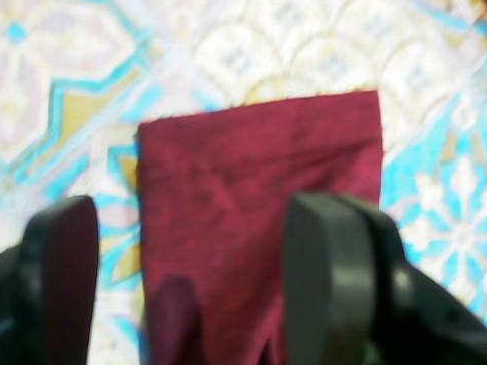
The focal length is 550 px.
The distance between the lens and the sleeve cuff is 8 inches.
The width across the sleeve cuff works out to 1 inch.
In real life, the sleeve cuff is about 4 inches long.
